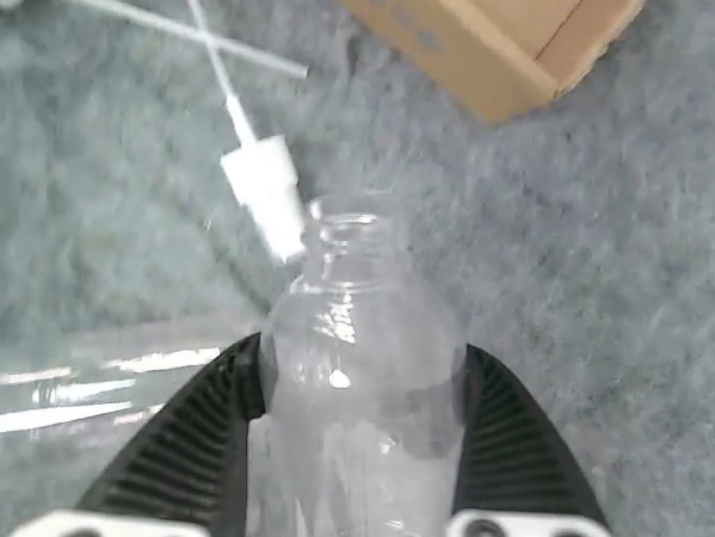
Prompt: Is the gap between the camera and the spot at pixel x=645, y=215 smaller than 40 cm?
Response: yes

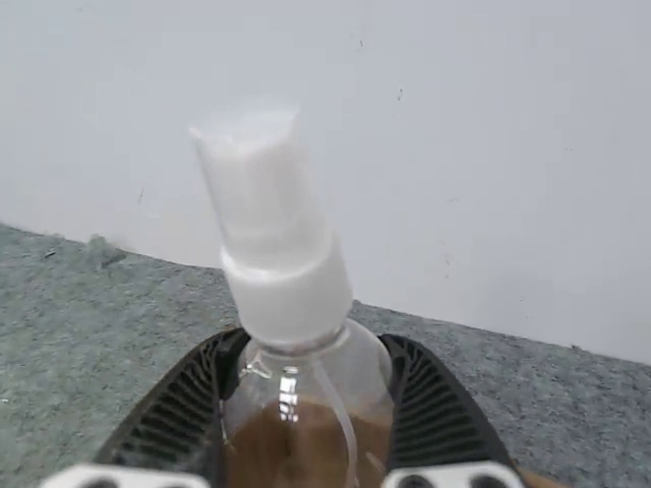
Prompt: Is the gap between the camera and the spot at pixel x=39, y=47 smaller than 20 cm?
Response: no

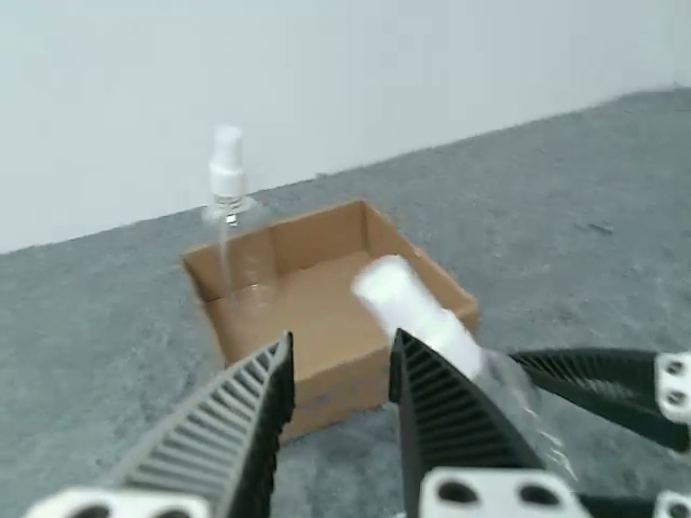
Prompt: Is the gap between the camera and the cardboard box located at x=308, y=239 smaller than 20 cm?
Response: no

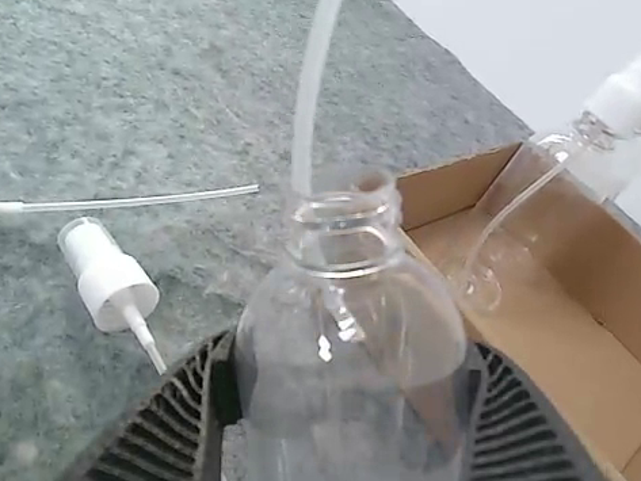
Prompt: Is the gap between the camera and the spot at pixel x=49, y=29 smaller than 80 cm?
Response: yes

